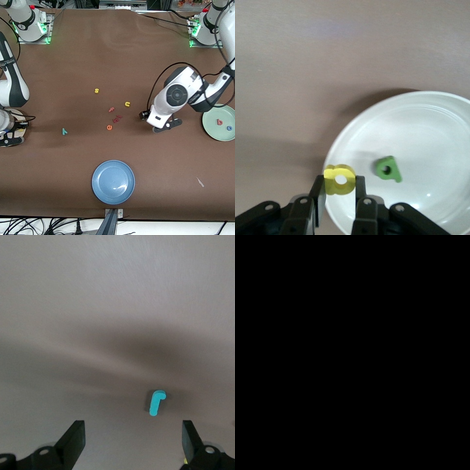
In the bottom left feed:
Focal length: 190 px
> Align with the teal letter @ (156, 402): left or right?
Right!
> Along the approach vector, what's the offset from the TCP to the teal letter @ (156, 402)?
Around 0.063 metres forward.
